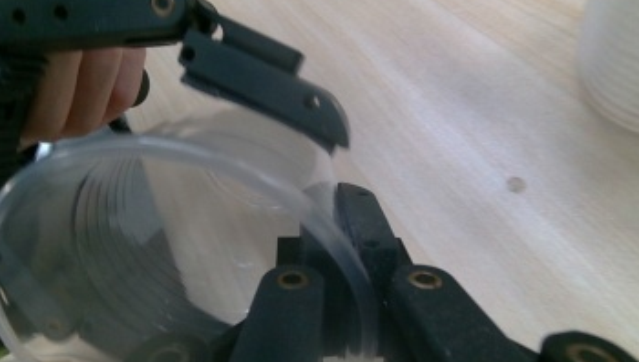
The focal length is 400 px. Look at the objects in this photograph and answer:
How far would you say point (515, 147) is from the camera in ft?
0.527

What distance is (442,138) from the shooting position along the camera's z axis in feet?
0.573

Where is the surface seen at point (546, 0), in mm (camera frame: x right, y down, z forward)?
(98, -78, 179)

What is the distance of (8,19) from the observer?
8.3cm

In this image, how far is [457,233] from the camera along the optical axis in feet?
0.515

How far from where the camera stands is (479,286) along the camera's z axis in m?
0.146

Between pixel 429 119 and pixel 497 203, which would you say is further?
pixel 429 119

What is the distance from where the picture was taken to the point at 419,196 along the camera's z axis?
6.66 inches

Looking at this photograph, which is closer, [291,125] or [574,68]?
[291,125]

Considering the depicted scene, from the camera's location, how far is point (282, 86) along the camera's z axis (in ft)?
0.267

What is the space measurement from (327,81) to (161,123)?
0.122 meters

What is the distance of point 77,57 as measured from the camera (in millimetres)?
120

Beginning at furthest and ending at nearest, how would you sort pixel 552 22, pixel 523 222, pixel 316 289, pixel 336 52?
pixel 336 52 → pixel 552 22 → pixel 523 222 → pixel 316 289

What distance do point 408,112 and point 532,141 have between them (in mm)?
53

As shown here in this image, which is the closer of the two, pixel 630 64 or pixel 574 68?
pixel 630 64

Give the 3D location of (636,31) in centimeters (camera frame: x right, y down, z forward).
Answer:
(8.9, -4.2, 11.8)

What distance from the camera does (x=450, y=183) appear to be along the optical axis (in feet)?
0.543

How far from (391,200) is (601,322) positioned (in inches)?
3.24

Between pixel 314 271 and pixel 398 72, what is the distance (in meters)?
0.148

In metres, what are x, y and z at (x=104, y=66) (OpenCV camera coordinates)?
(-0.072, -0.039, 0.131)

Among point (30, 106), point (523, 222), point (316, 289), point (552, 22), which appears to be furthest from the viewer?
point (552, 22)
